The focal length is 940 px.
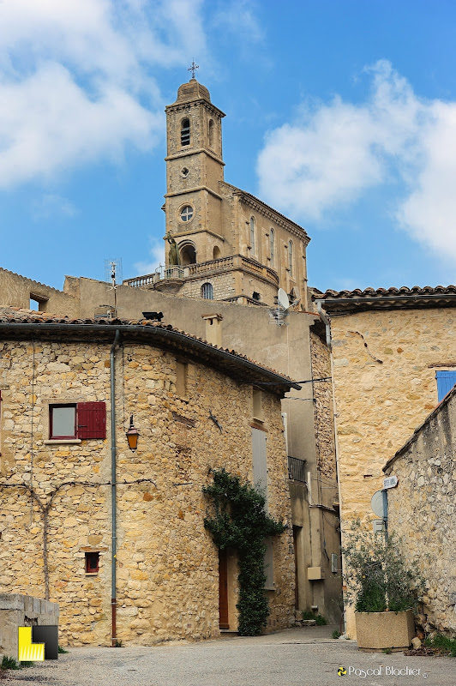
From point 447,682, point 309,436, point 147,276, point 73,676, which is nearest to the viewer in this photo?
point 447,682

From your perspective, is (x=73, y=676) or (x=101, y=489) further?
(x=101, y=489)

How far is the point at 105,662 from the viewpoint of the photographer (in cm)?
1259

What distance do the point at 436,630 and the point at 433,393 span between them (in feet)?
18.3

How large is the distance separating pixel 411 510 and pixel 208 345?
7.52 m

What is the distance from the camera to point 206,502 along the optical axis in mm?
19312

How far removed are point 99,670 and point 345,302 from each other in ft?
26.4

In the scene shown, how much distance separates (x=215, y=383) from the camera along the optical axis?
2048 cm

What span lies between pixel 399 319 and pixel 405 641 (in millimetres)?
6513

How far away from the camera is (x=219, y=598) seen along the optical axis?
782 inches

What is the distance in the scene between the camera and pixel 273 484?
23.1 m

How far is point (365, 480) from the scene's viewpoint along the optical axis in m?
16.1

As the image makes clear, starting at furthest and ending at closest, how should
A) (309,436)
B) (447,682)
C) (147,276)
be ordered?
(147,276), (309,436), (447,682)

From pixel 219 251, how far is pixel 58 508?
2298 inches

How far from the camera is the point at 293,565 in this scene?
77.4 feet

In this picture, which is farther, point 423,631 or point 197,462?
point 197,462

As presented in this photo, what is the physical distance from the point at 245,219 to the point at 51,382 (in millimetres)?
56700

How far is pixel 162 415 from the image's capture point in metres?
18.0

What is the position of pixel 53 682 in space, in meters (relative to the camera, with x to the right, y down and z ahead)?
(-1.72, 3.34, 9.29)

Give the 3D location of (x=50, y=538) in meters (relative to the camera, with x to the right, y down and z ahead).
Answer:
(-3.22, 3.55, 17.12)

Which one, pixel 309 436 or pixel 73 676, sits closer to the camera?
pixel 73 676

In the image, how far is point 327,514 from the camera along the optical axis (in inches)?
1001

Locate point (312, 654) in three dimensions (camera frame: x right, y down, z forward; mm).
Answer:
(1138, 4200, 12734)
